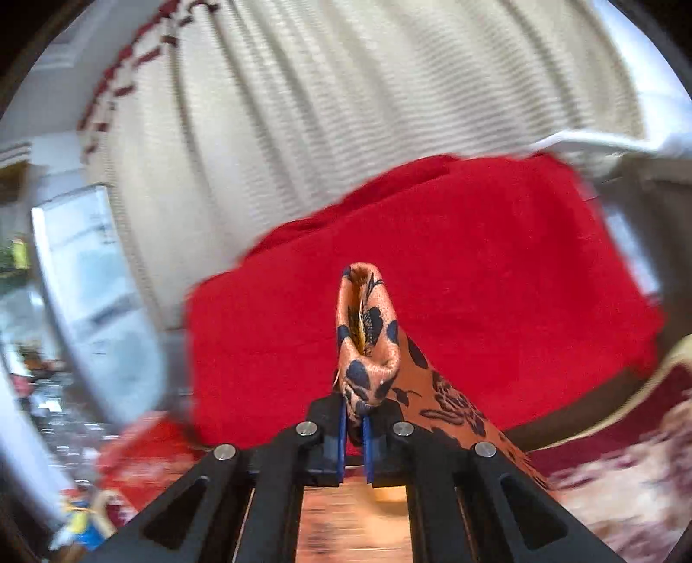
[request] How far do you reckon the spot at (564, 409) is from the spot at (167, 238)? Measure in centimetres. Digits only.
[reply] 155.7
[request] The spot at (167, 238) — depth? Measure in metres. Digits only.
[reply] 1.049
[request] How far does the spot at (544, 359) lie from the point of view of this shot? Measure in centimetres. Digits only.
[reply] 37.6
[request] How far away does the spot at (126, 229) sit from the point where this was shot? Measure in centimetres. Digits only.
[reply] 109.9
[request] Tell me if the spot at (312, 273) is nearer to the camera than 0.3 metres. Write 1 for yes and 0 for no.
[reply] 0
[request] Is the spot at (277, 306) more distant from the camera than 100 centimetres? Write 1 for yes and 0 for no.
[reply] 0
